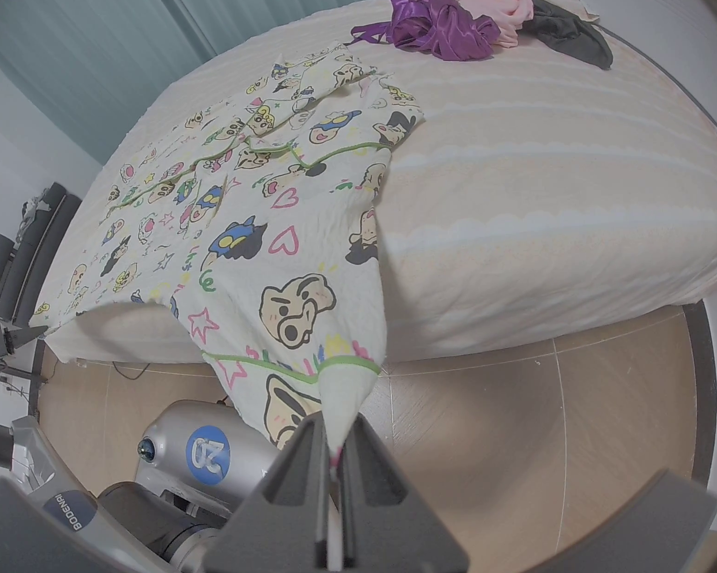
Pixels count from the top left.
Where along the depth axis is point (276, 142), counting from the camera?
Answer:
roughly 21.5 cm
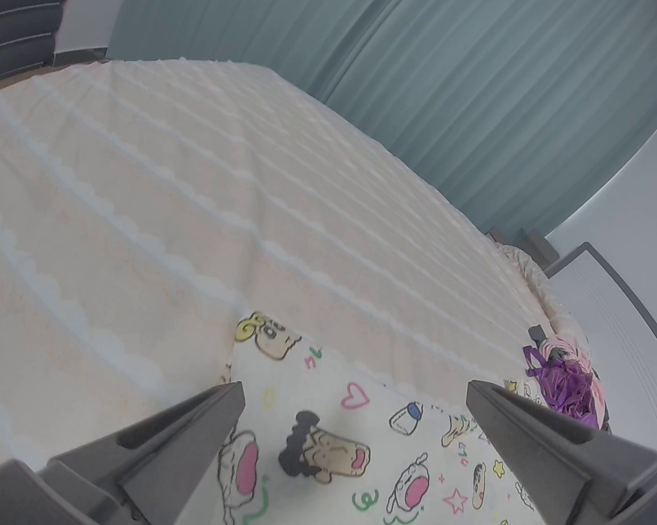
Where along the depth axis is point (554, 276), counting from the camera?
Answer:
roughly 116.1 cm
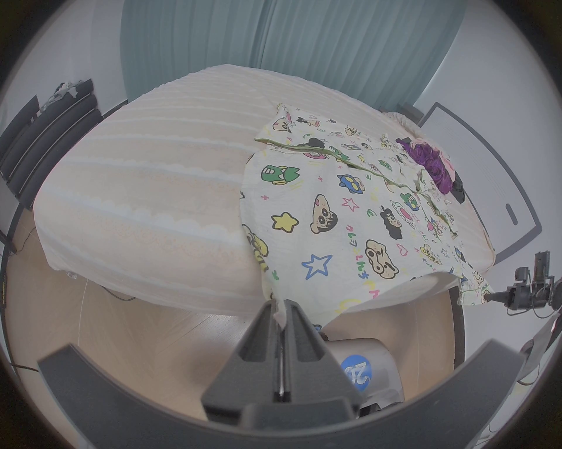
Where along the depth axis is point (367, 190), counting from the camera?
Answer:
roughly 21.8 cm
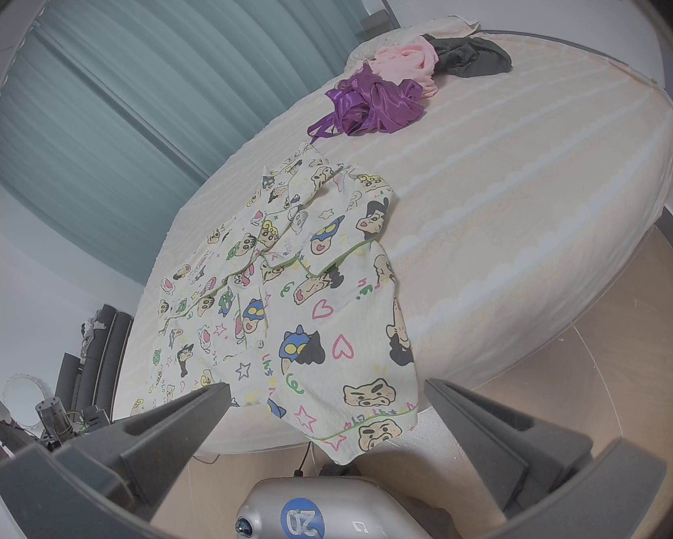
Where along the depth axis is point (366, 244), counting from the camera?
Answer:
roughly 22.0 cm
